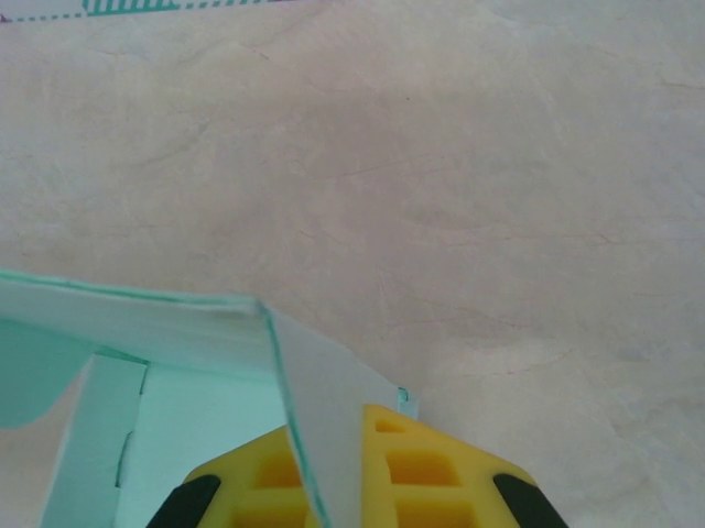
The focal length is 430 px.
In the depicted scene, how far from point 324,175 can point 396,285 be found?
3.33 inches

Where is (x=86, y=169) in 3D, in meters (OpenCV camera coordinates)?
(-0.185, -0.068, 0.304)

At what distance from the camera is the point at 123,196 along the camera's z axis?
0.951 feet

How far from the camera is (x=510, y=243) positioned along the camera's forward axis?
232mm

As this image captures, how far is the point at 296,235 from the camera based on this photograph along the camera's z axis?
0.26m

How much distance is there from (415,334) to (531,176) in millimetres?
112

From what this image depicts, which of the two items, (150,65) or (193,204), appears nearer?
(193,204)

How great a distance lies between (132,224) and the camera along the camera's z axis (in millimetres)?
280

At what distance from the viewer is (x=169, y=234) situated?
0.27 metres

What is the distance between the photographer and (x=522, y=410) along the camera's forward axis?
0.20 m

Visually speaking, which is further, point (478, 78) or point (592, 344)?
point (478, 78)

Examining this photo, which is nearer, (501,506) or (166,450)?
(501,506)

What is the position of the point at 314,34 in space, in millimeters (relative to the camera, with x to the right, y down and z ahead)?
(-24, -169, 314)

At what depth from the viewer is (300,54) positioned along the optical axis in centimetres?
30.9

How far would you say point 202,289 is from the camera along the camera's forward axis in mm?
254

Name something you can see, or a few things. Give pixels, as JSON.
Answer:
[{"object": "box", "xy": [320, 380]}]

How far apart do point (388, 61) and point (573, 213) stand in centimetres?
15.8

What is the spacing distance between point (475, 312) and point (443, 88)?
5.85 inches
